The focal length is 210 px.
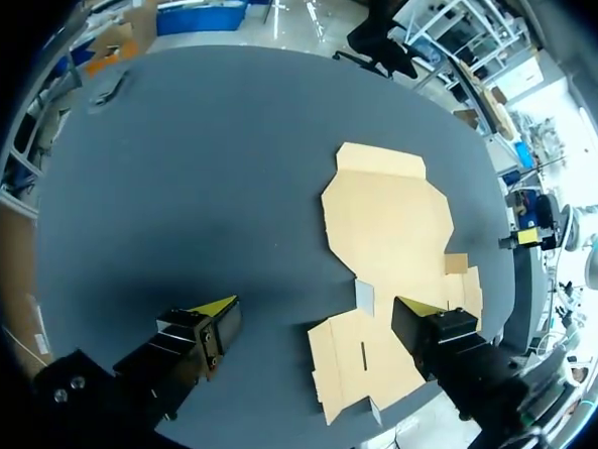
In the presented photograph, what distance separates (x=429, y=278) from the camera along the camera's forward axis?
0.287 m

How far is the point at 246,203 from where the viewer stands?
228 mm

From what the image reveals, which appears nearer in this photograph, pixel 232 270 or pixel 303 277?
pixel 232 270

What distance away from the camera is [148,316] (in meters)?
0.168

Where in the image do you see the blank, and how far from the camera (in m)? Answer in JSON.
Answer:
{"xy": [389, 221], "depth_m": 0.283}

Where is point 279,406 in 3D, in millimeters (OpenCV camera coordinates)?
(-29, 215, 183)

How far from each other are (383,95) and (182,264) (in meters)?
0.458

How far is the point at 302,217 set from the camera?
9.61 inches

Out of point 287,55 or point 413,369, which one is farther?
point 287,55

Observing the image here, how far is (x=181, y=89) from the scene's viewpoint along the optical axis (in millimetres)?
230

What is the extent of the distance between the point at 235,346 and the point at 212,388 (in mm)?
65

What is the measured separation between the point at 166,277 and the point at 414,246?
33.2 centimetres

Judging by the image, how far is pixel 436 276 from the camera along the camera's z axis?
11.57 inches

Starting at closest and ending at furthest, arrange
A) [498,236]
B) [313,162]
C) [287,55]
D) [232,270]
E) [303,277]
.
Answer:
[232,270] → [303,277] → [313,162] → [287,55] → [498,236]

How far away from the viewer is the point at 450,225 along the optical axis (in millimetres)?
326

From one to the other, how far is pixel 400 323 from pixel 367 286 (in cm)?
13.5

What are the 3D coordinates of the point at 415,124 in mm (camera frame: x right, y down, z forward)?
(247, -218, 370)

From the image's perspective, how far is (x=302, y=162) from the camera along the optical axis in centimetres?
26.0
